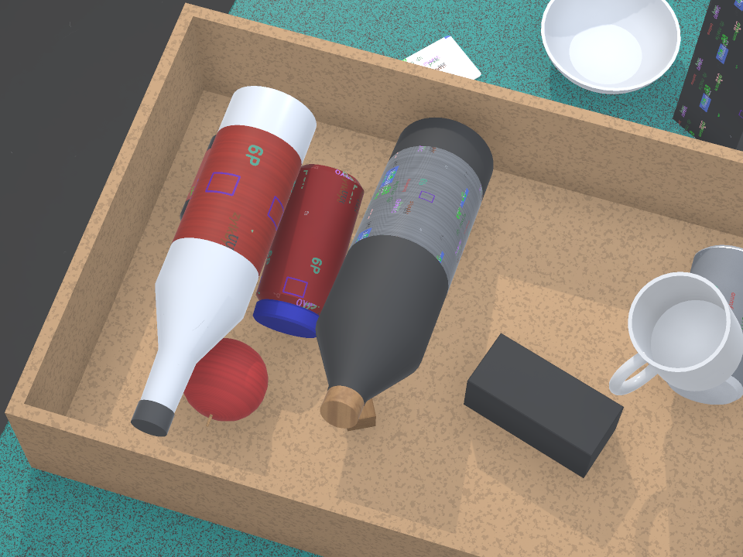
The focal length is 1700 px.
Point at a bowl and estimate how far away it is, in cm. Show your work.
Pixel: (611, 42)
Edges: (545, 47), (679, 47)
Apparent size = 679 - 545 = 134 px
True size ≈ 12.2 cm
Distance = focal length * true size / apparent size = 1700 * 12.2 / 134 = 154.8 cm
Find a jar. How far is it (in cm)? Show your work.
Pixel: (308, 250)
Edges: (278, 331), (338, 169)
Apparent size = sqrt((338 - 278)^2 + (331 - 169)^2) = 173 px
True size ≈ 14.6 cm
Distance = focal length * true size / apparent size = 1700 * 14.6 / 173 = 143.5 cm
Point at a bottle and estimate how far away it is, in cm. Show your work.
Pixel: (223, 240)
Edges: (146, 432), (282, 92)
Apparent size = sqrt((282 - 146)^2 + (432 - 92)^2) = 366 px
True size ≈ 30.6 cm
Distance = focal length * true size / apparent size = 1700 * 30.6 / 366 = 142.1 cm
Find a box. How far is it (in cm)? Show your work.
Pixel: (542, 404)
Edges: (478, 365), (605, 443)
Apparent size = sqrt((605 - 478)^2 + (443 - 365)^2) = 149 px
True size ≈ 12.1 cm
Distance = focal length * true size / apparent size = 1700 * 12.1 / 149 = 138.1 cm
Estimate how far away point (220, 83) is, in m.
1.55
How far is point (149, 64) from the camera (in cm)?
269.6
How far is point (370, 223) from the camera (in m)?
1.38
